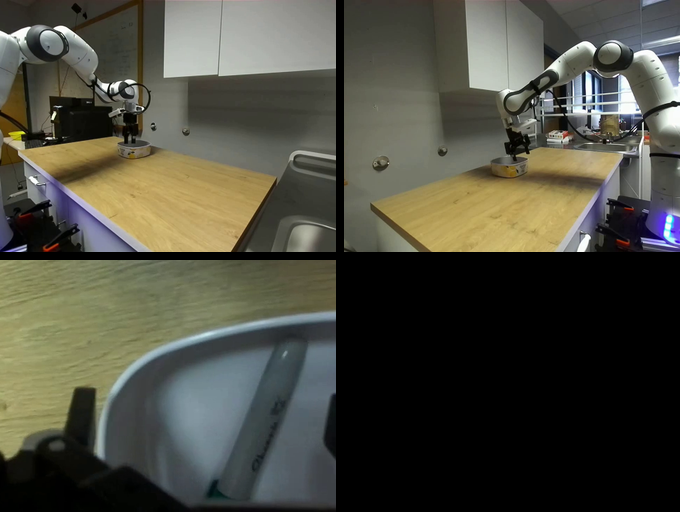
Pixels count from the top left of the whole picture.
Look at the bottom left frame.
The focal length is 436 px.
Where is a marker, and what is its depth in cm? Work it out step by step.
Position in the image: (266, 417)
Edges: (246, 414), (278, 427)
Span in pixels = sqrt((278 - 246)^2 + (427 - 414)^2) = 35 px
True span: about 1.7 cm
Depth = focal length * true span / span in pixels = 436 * 1.7 / 35 = 21.2 cm
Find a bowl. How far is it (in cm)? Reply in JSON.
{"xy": [194, 401], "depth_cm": 23.3}
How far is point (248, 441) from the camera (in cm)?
22.5
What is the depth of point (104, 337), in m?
0.248
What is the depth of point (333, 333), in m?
0.206
